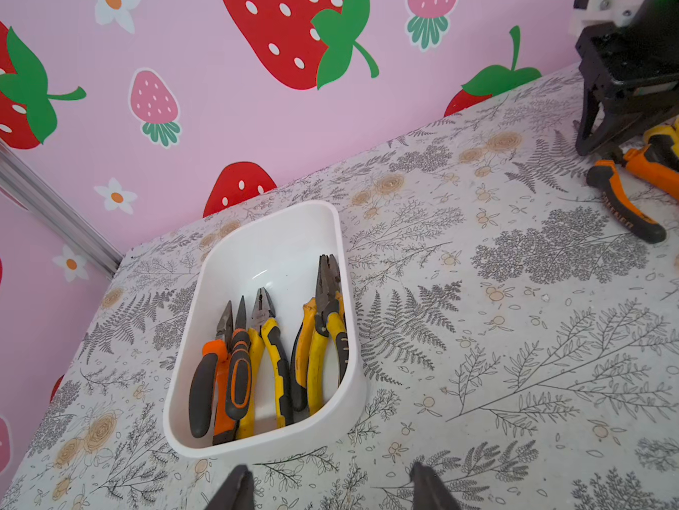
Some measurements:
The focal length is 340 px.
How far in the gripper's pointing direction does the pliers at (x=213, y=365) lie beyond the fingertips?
0.161 m
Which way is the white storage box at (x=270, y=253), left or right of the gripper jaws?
left
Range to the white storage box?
0.404 m
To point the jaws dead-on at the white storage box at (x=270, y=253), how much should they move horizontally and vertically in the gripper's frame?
left by 0.085 m, then down by 0.064 m
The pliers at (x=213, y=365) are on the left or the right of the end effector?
left
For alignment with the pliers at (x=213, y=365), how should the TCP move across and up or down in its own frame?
left by 0.106 m, then down by 0.095 m
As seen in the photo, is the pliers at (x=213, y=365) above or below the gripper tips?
above
